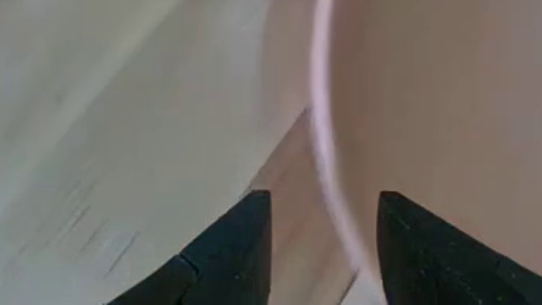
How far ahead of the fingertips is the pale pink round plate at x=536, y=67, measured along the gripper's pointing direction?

Around 7.3 cm

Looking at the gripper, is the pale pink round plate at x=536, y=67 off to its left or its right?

Right

